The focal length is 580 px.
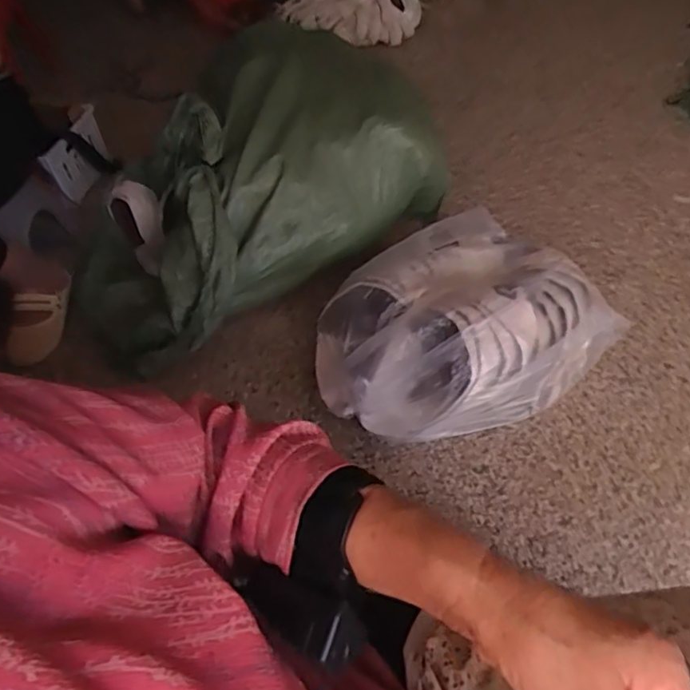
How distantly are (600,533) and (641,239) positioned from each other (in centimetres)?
64.4

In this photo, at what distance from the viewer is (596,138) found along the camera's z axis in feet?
4.364

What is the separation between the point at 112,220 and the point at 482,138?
2.776 feet

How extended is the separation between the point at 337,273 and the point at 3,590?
35.23 inches

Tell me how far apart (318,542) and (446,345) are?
55.4cm

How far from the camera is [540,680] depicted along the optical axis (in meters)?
0.242

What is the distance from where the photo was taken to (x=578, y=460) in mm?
903

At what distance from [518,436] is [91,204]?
101.1cm

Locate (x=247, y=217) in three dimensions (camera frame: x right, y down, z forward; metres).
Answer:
(-0.166, -0.216, 0.991)

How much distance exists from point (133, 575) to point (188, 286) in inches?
31.38

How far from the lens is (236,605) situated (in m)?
0.275

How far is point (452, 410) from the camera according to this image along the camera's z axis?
848 mm

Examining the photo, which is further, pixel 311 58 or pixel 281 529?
pixel 311 58

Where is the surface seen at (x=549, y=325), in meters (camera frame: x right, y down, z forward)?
(0.308, -0.029, 0.874)

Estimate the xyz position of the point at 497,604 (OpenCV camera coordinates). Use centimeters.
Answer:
(6.7, 11.4, 25.5)

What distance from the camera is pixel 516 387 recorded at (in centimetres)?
85.9

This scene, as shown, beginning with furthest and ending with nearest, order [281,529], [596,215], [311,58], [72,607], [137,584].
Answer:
[596,215] > [311,58] > [281,529] > [137,584] > [72,607]

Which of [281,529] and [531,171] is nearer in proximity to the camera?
[281,529]

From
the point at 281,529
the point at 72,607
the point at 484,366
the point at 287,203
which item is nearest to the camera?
the point at 72,607

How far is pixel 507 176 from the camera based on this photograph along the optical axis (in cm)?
129.4

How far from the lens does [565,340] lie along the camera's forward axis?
86.8cm

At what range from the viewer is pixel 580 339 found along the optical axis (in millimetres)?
887

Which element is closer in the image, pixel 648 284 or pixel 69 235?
pixel 648 284
